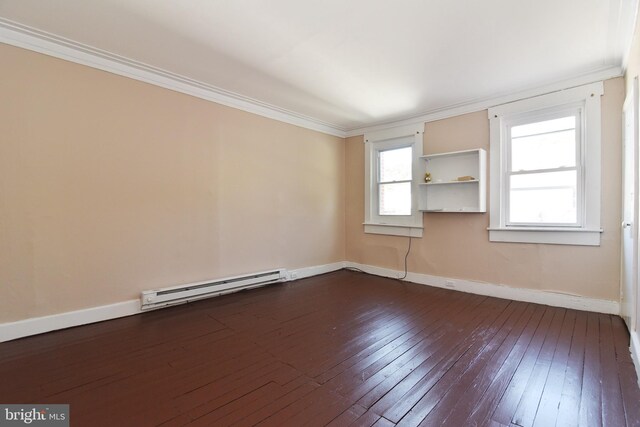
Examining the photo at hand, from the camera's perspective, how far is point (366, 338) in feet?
8.18

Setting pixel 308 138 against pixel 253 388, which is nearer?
pixel 253 388

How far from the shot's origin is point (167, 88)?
10.7 ft

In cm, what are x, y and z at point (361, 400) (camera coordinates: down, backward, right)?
(110, -166, 24)

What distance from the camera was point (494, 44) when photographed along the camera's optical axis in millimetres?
2562

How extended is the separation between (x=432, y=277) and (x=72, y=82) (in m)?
4.90

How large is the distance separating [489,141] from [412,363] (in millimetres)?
3131

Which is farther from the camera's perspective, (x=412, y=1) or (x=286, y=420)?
(x=412, y=1)

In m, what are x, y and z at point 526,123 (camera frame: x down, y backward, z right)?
(-1.14, -3.58, 2.61)

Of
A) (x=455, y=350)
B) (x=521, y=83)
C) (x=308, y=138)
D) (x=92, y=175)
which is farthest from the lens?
(x=308, y=138)

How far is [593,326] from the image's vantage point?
271 centimetres

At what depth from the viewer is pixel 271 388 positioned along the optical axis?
1.77m

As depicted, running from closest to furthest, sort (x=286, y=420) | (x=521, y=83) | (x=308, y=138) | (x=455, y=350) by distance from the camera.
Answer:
(x=286, y=420)
(x=455, y=350)
(x=521, y=83)
(x=308, y=138)

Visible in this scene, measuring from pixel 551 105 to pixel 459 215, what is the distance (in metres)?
1.66

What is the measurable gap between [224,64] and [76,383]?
2935mm

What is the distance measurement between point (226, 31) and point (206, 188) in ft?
5.98

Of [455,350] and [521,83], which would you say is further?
[521,83]

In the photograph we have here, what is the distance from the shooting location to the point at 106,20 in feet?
7.52

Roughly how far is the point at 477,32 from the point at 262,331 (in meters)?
3.23

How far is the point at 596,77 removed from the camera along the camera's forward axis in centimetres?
306

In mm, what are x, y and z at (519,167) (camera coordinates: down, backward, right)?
(-588, -3625, 2550)

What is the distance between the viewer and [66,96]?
105 inches

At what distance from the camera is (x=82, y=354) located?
2.18 meters
